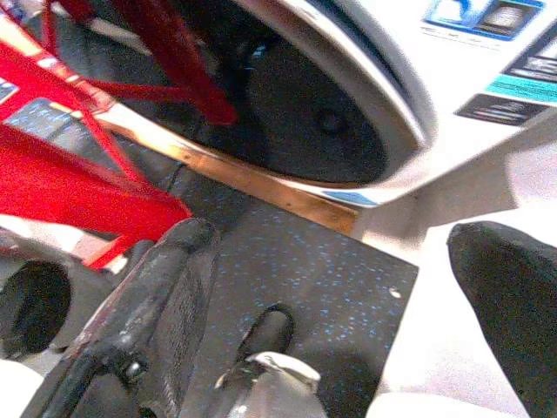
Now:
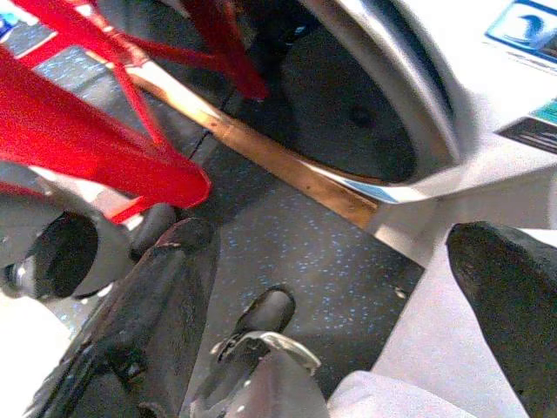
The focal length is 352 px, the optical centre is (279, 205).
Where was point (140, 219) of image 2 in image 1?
[124, 260]
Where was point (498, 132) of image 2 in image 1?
[457, 113]
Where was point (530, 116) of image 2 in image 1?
[481, 92]
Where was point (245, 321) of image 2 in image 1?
[246, 348]
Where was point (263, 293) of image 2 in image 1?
[260, 315]
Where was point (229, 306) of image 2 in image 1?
[227, 335]
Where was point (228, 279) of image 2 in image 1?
[223, 308]
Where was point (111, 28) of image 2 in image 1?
[75, 77]
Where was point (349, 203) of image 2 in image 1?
[331, 213]
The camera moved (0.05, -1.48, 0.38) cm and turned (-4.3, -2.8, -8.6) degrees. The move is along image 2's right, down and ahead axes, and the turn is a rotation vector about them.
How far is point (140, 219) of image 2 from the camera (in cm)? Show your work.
Same point in image 1: (124, 260)
Lens distortion: small
Without the rotation = (124, 260) rotated by (4.3, 2.8, 8.6) degrees = (141, 211)
Disparity in y = 211 - 219 = -8 px, too small to triangulate
Depth ~ 67.4 cm
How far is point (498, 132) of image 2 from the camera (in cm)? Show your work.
Same point in image 1: (457, 113)
Lens distortion: small
Without the rotation = (457, 113) rotated by (4.3, 2.8, 8.6) degrees = (498, 112)
Disparity in y = 112 - 132 = -20 px
Pixels from centre = 112 - 205 = -93 px
Depth = (focal length * move down - pixels from centre * move ahead) / disparity = (352 * (-1.48) - (-93) * 0.38) / (-20) = (-520.96 - (-35.34)) / (-20) = -485.62 / (-20) = 24.3 cm
